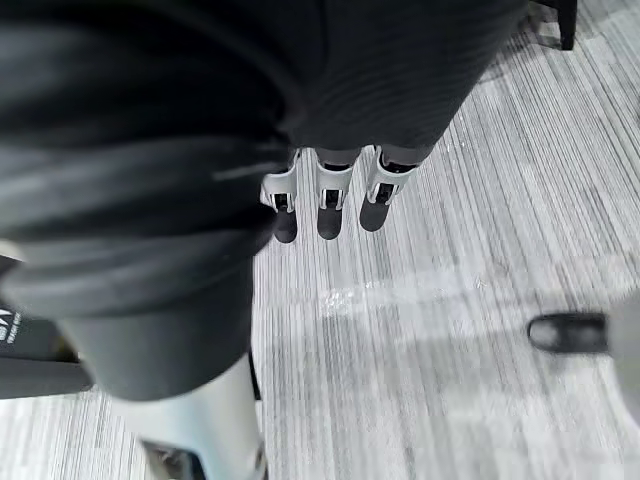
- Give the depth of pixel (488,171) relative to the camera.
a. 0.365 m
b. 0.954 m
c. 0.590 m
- c
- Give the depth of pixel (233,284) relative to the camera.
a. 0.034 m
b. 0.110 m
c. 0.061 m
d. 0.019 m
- c
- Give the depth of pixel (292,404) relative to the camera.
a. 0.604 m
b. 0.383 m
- a
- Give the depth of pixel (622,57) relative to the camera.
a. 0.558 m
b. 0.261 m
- a
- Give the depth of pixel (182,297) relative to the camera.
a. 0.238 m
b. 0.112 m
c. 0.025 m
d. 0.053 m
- d
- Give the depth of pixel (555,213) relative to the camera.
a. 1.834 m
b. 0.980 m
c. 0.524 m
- c
